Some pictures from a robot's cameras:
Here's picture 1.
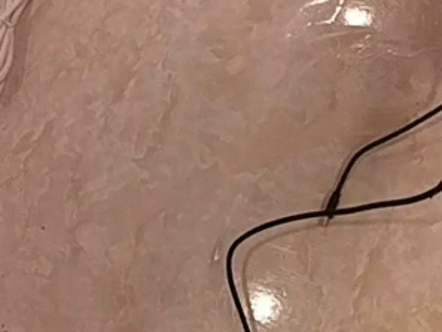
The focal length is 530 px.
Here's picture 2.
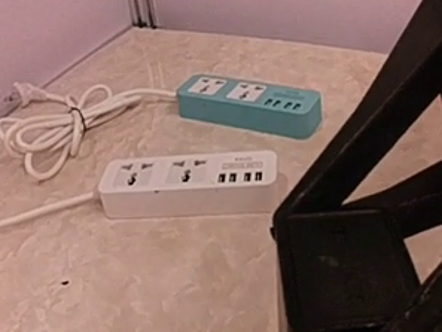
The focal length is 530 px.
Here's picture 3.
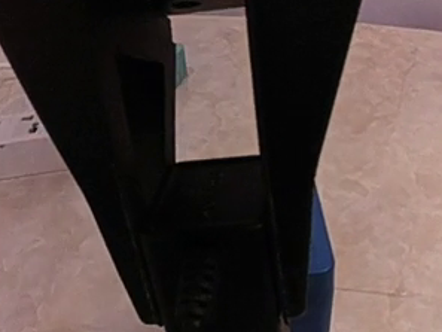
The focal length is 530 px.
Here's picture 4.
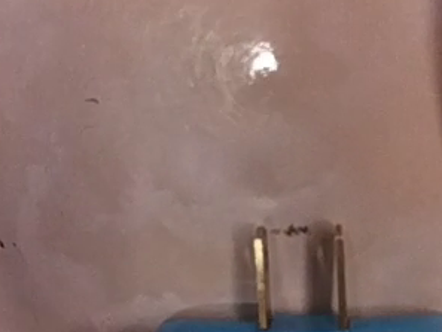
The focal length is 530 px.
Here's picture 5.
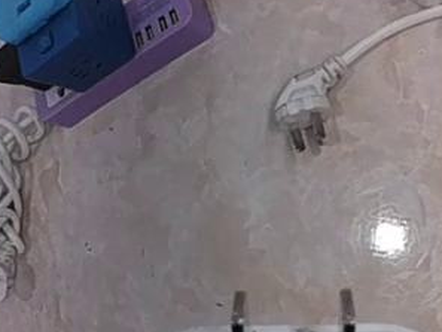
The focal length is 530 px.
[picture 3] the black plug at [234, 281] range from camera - 100 mm.
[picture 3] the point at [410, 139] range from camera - 386 mm.
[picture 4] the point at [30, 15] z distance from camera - 87 mm.
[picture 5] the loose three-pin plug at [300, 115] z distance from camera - 307 mm.
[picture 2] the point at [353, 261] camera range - 98 mm.
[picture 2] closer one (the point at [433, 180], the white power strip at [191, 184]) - The point at [433, 180].
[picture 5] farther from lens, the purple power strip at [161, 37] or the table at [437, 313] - The purple power strip.
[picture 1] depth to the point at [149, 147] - 423 mm.
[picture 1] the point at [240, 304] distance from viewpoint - 372 mm.
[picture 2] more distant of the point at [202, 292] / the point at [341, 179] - The point at [202, 292].
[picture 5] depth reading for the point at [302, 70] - 339 mm.
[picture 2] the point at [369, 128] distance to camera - 112 mm.
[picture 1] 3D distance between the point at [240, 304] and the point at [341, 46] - 214 mm.
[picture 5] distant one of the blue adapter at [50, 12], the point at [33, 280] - The point at [33, 280].
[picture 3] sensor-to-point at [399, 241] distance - 294 mm.
